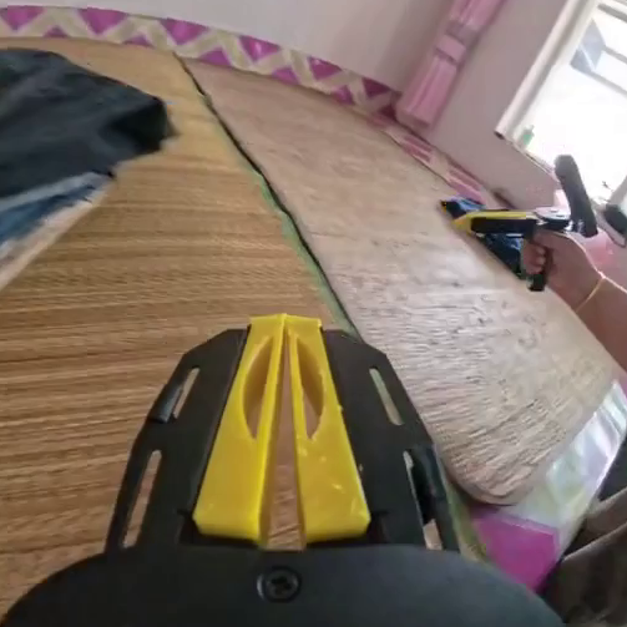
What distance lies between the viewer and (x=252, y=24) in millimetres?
1419

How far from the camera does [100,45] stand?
3.520 feet

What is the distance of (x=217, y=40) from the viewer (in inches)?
55.59

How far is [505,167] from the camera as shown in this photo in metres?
1.653

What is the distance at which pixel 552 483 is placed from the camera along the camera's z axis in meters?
0.341

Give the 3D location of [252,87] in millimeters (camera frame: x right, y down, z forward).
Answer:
(-236, -914, 1240)

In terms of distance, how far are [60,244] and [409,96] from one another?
2209mm

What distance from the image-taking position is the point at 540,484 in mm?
330

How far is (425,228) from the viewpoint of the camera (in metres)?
0.743

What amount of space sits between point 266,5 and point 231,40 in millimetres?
261

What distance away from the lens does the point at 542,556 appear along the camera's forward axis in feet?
0.865

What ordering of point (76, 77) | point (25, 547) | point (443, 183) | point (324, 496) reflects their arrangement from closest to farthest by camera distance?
point (324, 496) < point (25, 547) < point (76, 77) < point (443, 183)

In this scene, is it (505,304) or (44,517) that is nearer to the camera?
(44,517)

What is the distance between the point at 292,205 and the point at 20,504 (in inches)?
20.12

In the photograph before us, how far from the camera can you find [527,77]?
4.739 feet

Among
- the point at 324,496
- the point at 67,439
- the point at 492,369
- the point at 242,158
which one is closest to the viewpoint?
the point at 324,496

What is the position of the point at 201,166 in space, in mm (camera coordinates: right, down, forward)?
(-174, -232, 507)

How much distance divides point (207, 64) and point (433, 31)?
1.445 meters

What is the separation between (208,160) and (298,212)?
0.181 meters

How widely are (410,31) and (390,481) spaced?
2.492 metres

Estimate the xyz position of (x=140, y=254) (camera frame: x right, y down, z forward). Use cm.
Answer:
(-17.2, -5.9, 32.0)

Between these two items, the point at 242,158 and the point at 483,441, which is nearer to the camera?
the point at 483,441

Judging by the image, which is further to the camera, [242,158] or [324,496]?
[242,158]
